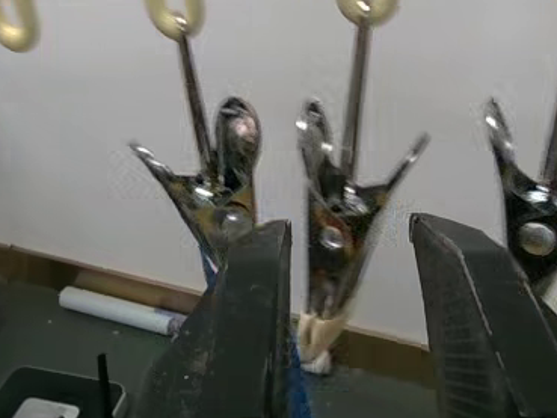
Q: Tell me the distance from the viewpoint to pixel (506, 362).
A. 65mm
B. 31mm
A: A
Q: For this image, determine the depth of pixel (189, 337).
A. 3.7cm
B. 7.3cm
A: B
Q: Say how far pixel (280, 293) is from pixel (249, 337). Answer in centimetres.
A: 0.9cm
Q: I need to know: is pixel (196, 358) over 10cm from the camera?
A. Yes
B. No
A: B
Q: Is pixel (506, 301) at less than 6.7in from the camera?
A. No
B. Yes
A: B
